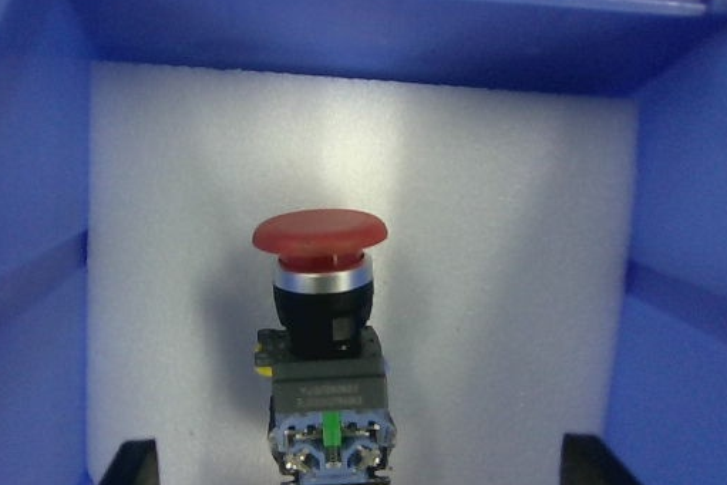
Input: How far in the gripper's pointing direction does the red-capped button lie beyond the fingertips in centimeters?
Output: The fingertips would come level with the red-capped button after a forward move of 2 cm.
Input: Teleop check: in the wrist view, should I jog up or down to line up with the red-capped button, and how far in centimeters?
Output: In the gripper's frame, the red-capped button sits relative to its pointing line, up or down, at 5 cm up.
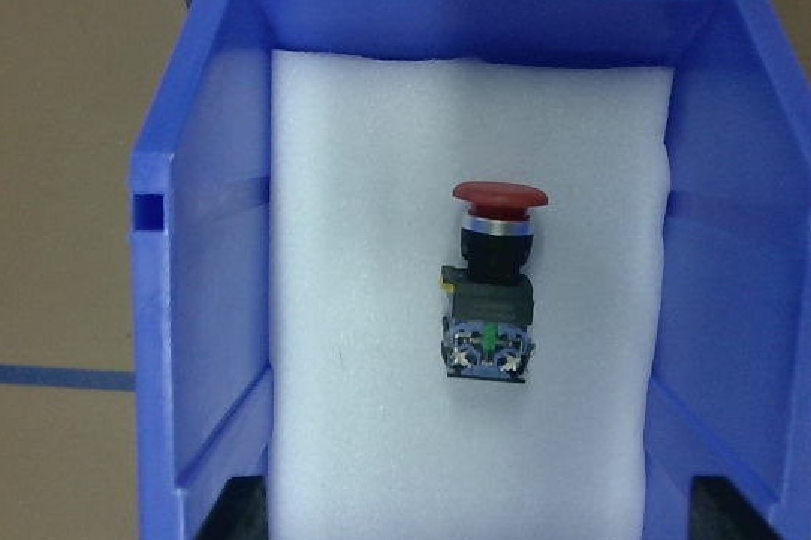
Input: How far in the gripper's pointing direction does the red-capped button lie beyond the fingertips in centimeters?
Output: The fingertips would come level with the red-capped button after a forward move of 11 cm.
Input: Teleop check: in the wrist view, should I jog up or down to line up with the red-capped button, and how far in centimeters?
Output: In the gripper's frame, the red-capped button sits relative to its pointing line, up or down, at 6 cm up.
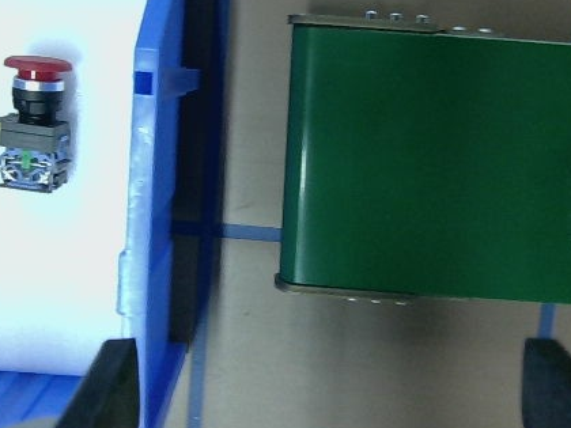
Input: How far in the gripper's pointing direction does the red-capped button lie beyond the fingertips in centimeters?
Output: The fingertips would come level with the red-capped button after a forward move of 21 cm.
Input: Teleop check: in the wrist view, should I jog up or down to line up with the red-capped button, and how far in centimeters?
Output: In the gripper's frame, the red-capped button sits relative to its pointing line, up or down, at 7 cm up.
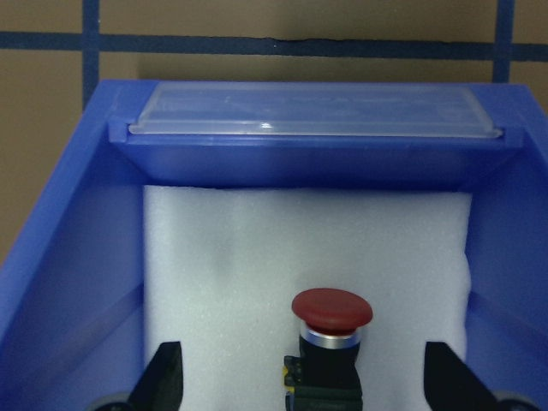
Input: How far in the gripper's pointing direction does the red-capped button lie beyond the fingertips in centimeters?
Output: The fingertips would come level with the red-capped button after a forward move of 2 cm.
